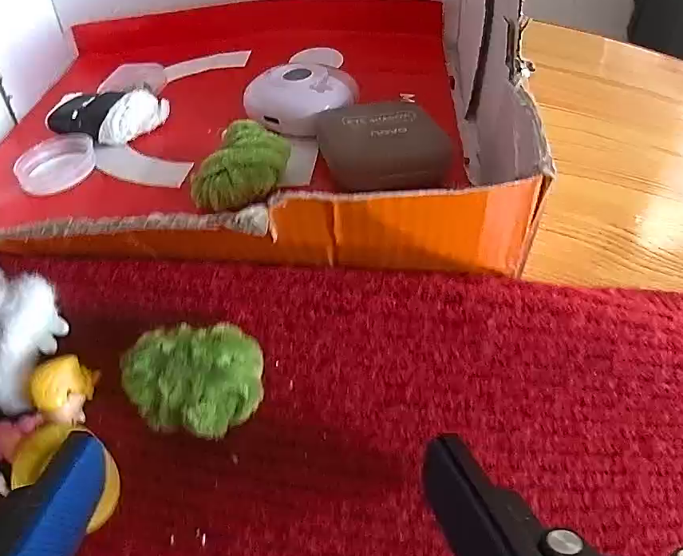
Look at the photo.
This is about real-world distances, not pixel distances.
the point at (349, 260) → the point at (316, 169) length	71 mm.
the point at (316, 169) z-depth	198 mm.
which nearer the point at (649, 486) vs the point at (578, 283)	The point at (649, 486).
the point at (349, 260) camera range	139 mm.
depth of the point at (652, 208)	203 mm.
